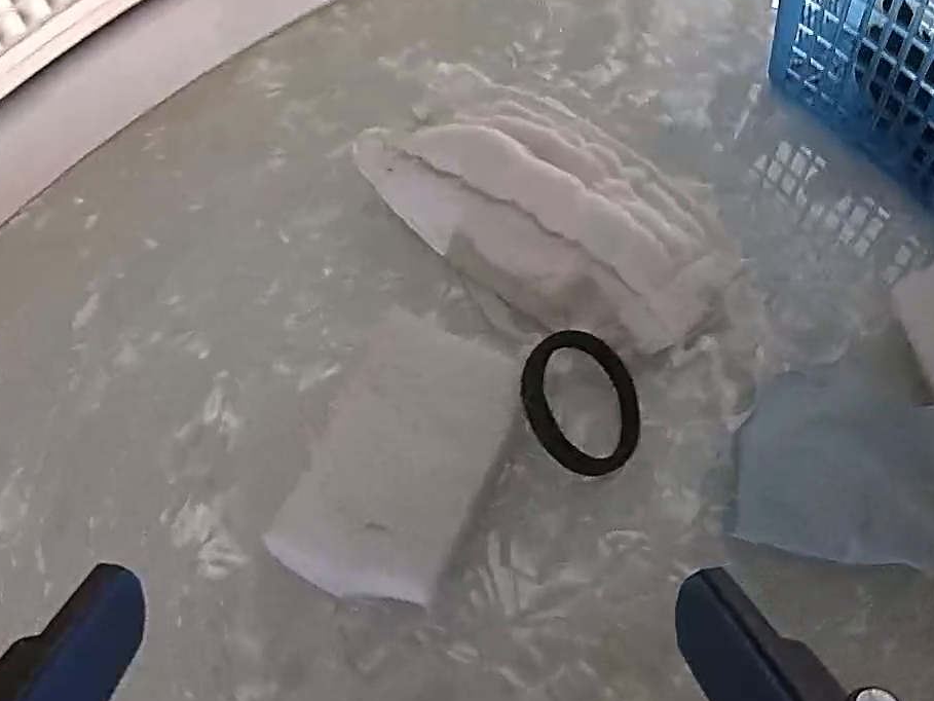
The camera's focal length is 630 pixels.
- depth to the light blue cloth seen at 844,467 (cm): 17.9
- point-to-point distance the white padded cloth seen at 409,448–the light blue cloth seen at 844,467 (cm): 15.3
- length (the white padded cloth seen at 409,448) (cm): 9.3
- the white padded cloth seen at 409,448 physical width (cm): 5.4
- camera-to-white padded cloth seen at 409,448 distance (cm): 19.9
